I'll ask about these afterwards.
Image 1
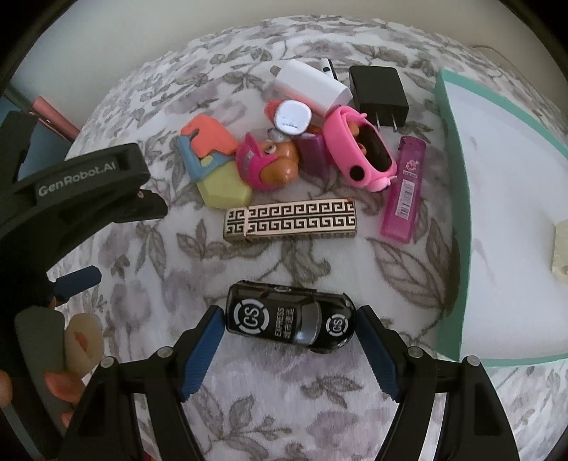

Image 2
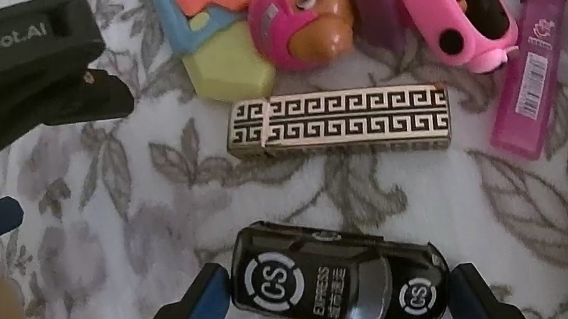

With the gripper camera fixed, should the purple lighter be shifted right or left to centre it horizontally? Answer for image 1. left
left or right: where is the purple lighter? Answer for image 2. right
